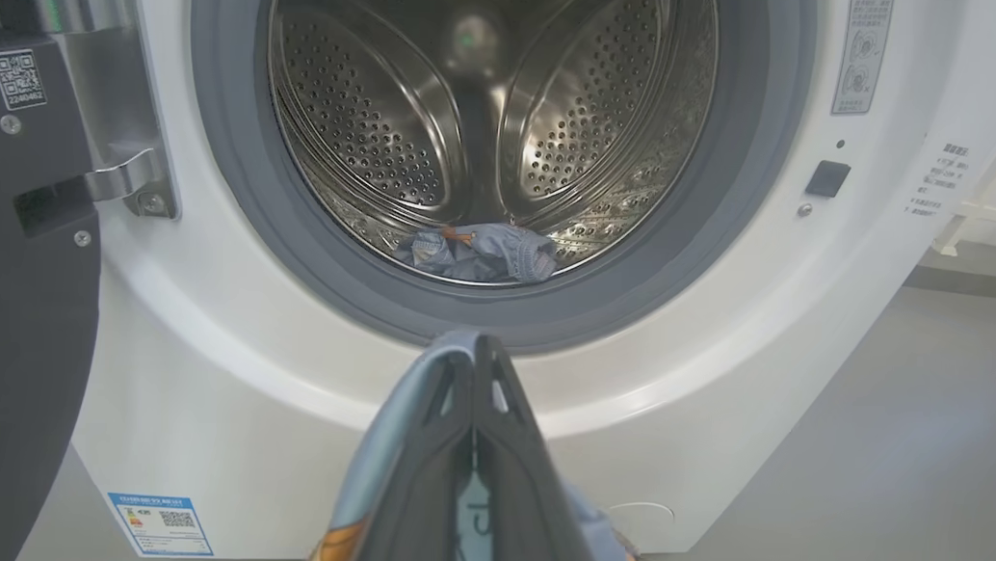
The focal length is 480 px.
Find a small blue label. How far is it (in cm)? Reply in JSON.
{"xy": [159, 519], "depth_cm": 38.3}
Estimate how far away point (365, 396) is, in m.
0.356
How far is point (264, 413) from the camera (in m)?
0.334
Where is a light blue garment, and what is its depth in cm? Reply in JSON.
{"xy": [510, 253], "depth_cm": 39.7}
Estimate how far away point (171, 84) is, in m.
0.239
